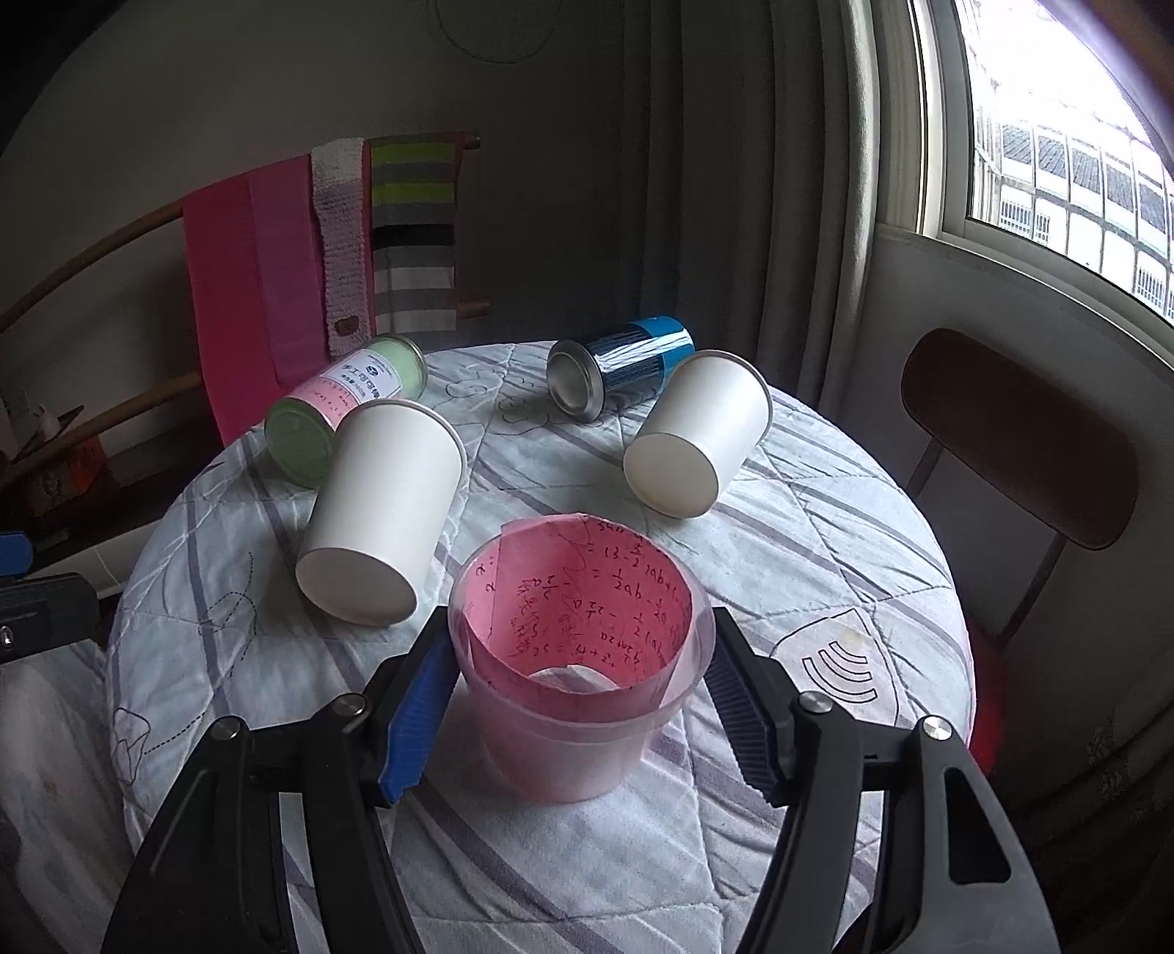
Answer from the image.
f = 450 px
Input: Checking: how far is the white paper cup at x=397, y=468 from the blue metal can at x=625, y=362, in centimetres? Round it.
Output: 19 centimeters.
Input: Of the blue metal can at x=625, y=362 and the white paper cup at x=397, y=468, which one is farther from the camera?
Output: The blue metal can.
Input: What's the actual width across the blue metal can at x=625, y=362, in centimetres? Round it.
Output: 6 centimeters.
